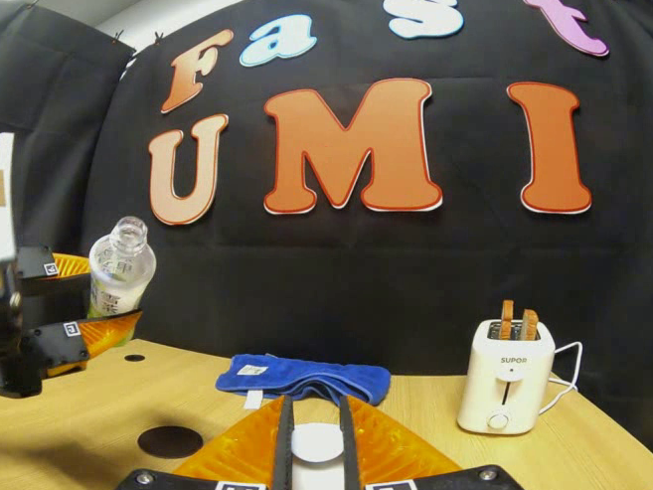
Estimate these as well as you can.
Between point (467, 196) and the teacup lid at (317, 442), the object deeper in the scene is point (467, 196).
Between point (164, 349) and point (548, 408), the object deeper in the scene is point (164, 349).
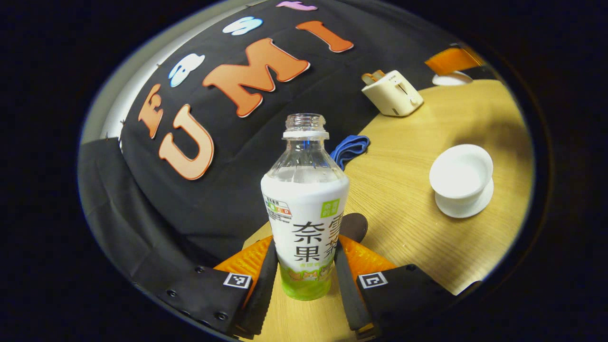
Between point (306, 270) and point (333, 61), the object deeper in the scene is point (333, 61).
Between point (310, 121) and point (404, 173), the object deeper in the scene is point (404, 173).
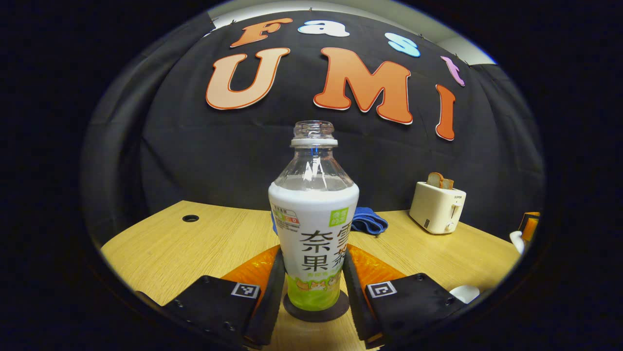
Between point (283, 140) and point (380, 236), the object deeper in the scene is point (283, 140).
